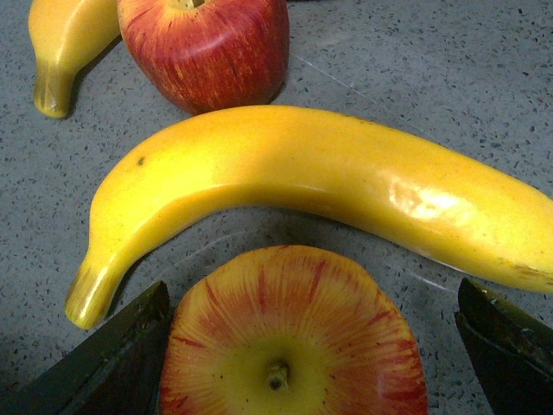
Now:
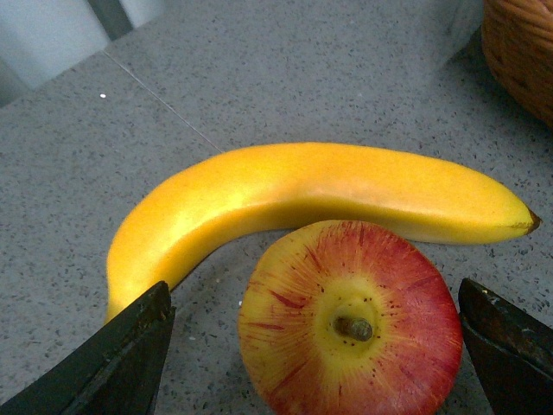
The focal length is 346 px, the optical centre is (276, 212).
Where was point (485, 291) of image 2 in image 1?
on the gripper
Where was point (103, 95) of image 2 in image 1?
out of view
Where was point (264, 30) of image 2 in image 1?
out of view
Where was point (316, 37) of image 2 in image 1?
out of view
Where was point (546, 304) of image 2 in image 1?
[395, 30]
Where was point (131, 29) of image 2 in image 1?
out of view
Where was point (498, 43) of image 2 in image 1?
out of view
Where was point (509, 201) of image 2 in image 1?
out of view
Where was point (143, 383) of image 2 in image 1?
on the gripper
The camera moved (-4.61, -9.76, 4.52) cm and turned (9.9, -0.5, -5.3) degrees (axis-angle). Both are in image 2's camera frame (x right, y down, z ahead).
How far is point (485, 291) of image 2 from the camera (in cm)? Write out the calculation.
Same point in image 1: it moves with the camera, so can't triangulate
Depth ~ 8.9 cm
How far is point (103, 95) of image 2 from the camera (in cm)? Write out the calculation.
Same point in image 1: out of view, so can't triangulate
Depth ~ 24.7 cm
